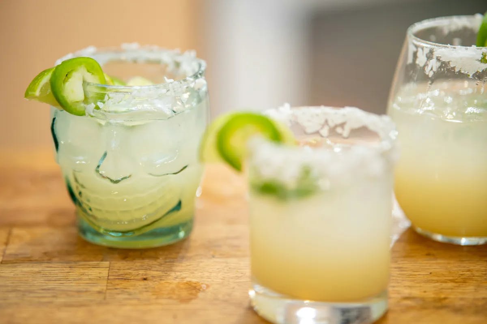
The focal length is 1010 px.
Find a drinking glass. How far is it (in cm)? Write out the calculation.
Position in the image: (135, 148)
Opposite edges: (119, 247), (151, 47)
Apparent size = sqrt((151 - 119)^2 + (247 - 47)^2) = 203 px
Physical size: about 12.2 cm
Depth = focal length * physical size / apparent size = 1010 * 12.2 / 203 = 60.7 cm
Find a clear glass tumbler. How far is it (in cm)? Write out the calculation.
Position in the image: (323, 217)
Opposite edges: (312, 322), (331, 107)
Apparent size = sqrt((331 - 312)^2 + (322 - 107)^2) = 216 px
Physical size: about 11.1 cm
Depth = focal length * physical size / apparent size = 1010 * 11.1 / 216 = 51.9 cm
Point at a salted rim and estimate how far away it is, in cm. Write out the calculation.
Position in the image: (141, 56)
Opposite edges: (58, 59), (204, 69)
Apparent size = sqrt((204 - 58)^2 + (69 - 59)^2) = 146 px
Physical size: about 9.5 cm
Depth = focal length * physical size / apparent size = 1010 * 9.5 / 146 = 65.7 cm
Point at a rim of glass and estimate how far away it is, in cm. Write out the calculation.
Position in the image: (326, 155)
Opposite edges: (250, 153), (396, 141)
Apparent size = sqrt((396 - 250)^2 + (153 - 141)^2) = 146 px
Physical size: about 7.3 cm
Depth = focal length * physical size / apparent size = 1010 * 7.3 / 146 = 50.5 cm
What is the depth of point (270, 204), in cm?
51.5
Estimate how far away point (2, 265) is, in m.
0.592
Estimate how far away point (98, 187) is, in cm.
60.2
